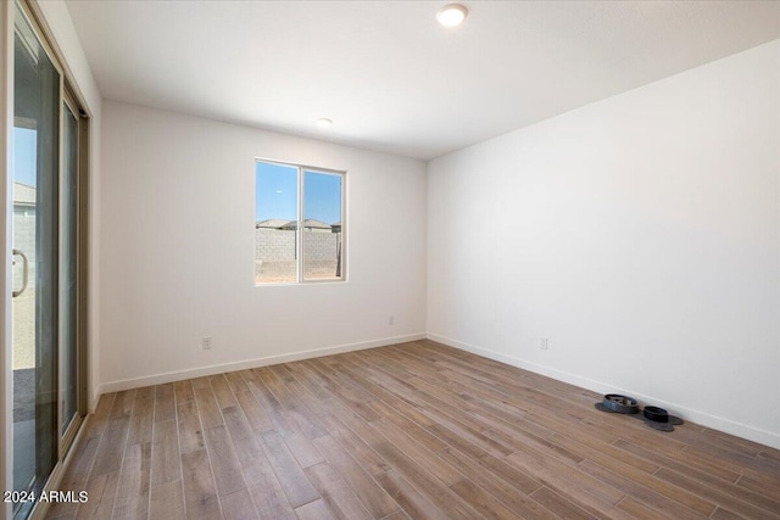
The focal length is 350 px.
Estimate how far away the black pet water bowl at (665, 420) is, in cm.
260.4
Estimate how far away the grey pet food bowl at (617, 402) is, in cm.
281.3
